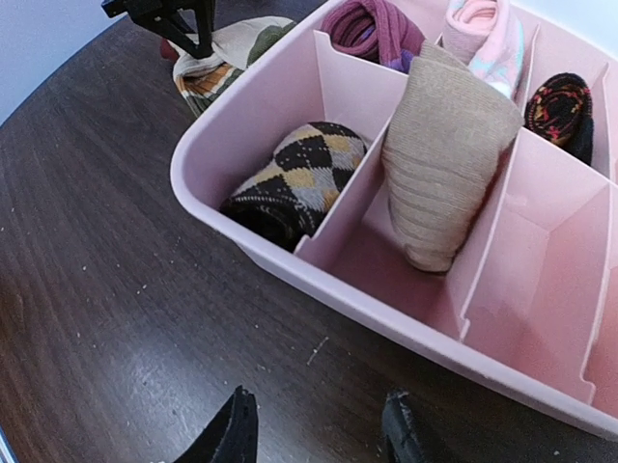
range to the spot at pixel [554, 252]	16.0 cm
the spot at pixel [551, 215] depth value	16.2 cm
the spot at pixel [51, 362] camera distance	16.9 cm
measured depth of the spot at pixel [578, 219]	14.1 cm
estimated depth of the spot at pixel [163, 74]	27.6 cm
